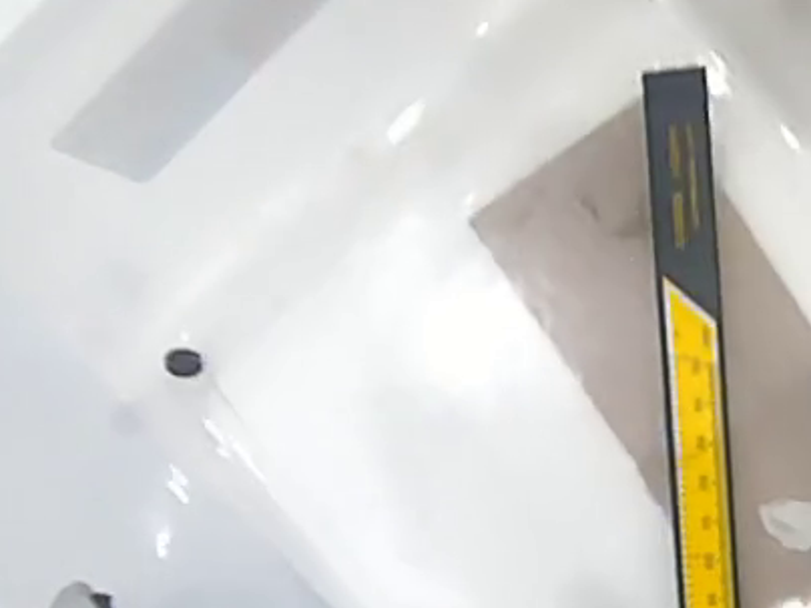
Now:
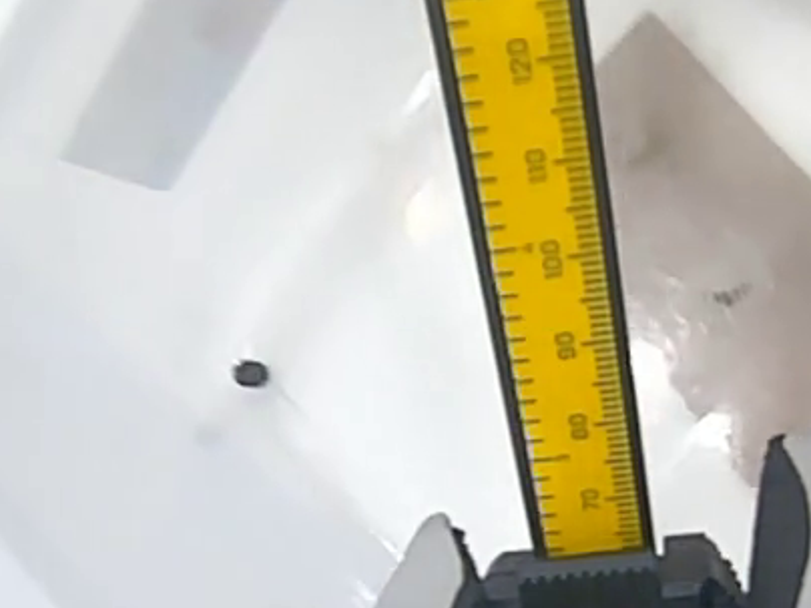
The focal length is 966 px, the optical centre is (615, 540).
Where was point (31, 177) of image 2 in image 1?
[15, 162]
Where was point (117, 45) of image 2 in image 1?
[140, 44]
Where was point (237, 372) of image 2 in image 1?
[170, 359]
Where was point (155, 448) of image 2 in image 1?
[83, 440]
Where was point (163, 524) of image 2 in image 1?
[105, 537]
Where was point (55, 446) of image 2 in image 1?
out of view
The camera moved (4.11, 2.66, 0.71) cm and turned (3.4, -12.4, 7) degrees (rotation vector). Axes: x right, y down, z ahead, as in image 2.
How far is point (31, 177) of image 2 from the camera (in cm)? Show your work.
In image 1: (15, 162)
Lens distortion: too large to triangulate
Depth by eye ≈ 19.3 cm
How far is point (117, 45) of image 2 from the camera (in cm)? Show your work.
In image 1: (140, 44)
Lens distortion: too large to triangulate
Depth by eye ≈ 18.5 cm
